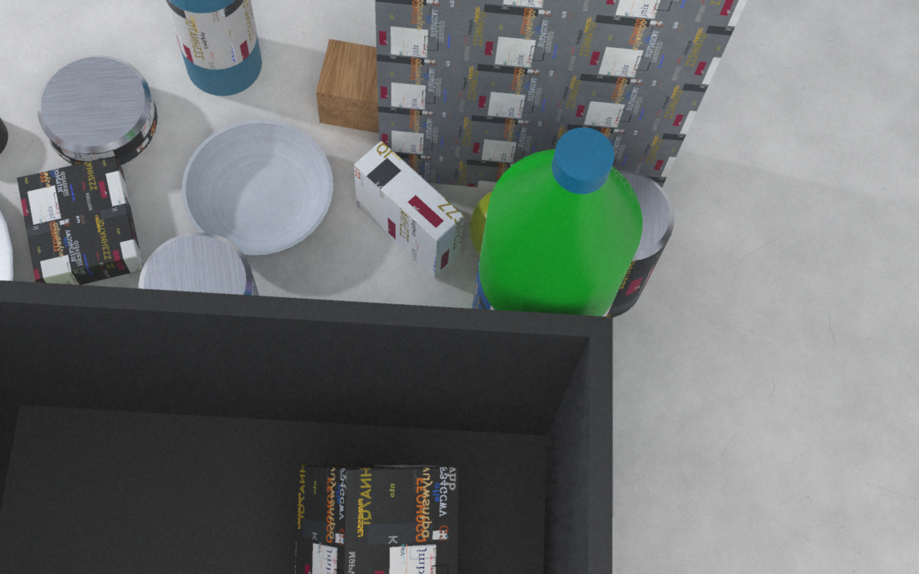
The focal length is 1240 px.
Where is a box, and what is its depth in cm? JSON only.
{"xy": [408, 209], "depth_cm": 87.5}
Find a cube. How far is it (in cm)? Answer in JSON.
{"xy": [349, 87], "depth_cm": 93.6}
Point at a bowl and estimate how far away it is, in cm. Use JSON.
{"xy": [258, 186], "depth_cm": 95.0}
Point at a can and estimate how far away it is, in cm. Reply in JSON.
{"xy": [97, 110], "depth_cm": 93.3}
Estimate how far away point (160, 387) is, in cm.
82.1
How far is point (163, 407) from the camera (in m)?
0.868
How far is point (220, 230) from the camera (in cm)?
92.9
